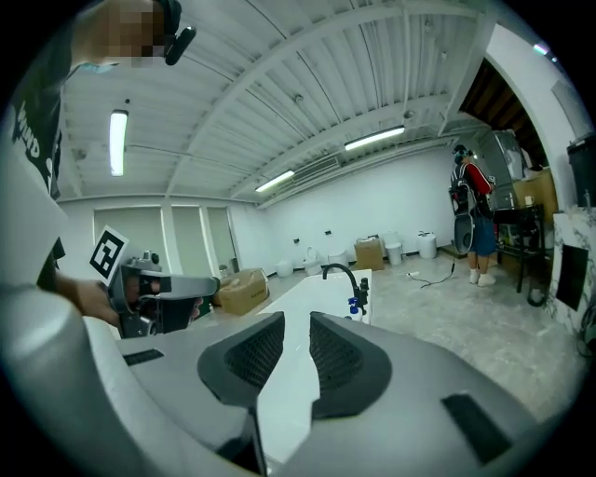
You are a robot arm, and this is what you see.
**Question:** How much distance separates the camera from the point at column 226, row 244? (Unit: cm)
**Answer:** It's roughly 376.4 cm from the lens.

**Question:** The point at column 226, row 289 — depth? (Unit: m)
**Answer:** The camera is 2.330 m from the point at column 226, row 289.

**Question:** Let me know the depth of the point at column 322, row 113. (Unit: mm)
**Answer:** The depth is 1775 mm.

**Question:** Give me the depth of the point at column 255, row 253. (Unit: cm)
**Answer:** It's roughly 443.4 cm from the lens.

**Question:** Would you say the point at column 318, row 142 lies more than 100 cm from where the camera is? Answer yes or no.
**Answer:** Yes.

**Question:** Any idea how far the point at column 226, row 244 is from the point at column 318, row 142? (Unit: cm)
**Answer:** I get 343.6 cm.

